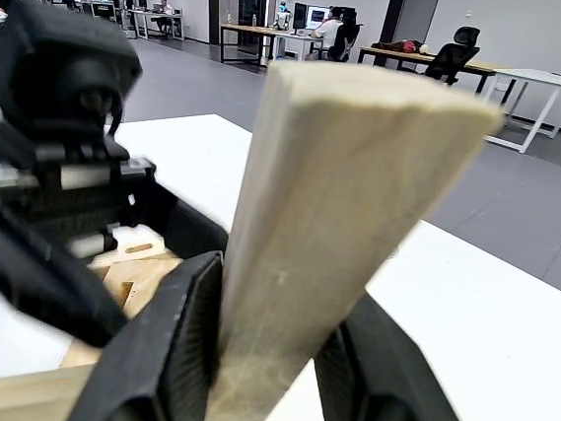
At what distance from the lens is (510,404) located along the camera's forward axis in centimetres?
23.4

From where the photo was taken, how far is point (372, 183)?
0.156 ft

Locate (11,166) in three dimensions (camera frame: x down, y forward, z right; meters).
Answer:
(-0.018, 0.118, -0.108)

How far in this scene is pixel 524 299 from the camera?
13.04 inches

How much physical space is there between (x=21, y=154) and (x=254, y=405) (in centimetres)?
13.0

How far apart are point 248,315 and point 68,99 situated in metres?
0.114

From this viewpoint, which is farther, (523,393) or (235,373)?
(523,393)

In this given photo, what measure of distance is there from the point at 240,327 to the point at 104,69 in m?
0.119

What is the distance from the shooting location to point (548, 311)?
31.9 cm

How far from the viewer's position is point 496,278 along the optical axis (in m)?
0.355

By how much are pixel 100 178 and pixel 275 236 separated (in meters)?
0.122

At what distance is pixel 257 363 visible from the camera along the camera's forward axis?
0.071m

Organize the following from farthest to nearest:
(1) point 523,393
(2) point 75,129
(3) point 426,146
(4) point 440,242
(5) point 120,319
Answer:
(4) point 440,242 → (1) point 523,393 → (2) point 75,129 → (5) point 120,319 → (3) point 426,146

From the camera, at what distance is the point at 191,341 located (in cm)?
6.2

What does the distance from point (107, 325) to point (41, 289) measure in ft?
0.078

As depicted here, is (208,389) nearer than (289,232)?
No

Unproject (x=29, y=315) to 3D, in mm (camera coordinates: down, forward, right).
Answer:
(34, 91, -80)

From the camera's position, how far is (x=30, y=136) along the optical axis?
0.389 ft

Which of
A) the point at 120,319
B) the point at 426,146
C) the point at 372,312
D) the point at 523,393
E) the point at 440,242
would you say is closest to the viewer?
the point at 426,146

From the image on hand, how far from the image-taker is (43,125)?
0.119 meters

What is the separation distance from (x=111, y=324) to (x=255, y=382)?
5.0 centimetres

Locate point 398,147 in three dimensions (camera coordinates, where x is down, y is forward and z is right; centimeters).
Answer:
(-0.9, 4.4, 1.7)
